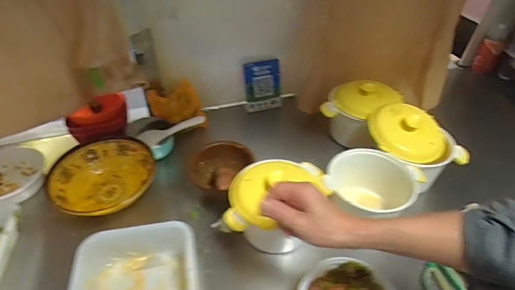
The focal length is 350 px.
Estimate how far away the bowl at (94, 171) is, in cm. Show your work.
Endpoints: (46, 191), (155, 164)
True size ≈ 25.5 cm
Size in the image = √((155 − 46)² + (191 − 164)²) = 112 px
Depth = focal length × true size ÷ size in the image = 350 × 25.5 ÷ 112 = 79.7 cm
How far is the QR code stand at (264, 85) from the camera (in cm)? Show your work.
Endpoints: (262, 60), (262, 110)
True size ≈ 15.1 cm
Size in the image = 110 − 60 = 50 px
Depth = focal length × true size ÷ size in the image = 350 × 15.1 ÷ 50 = 105.7 cm
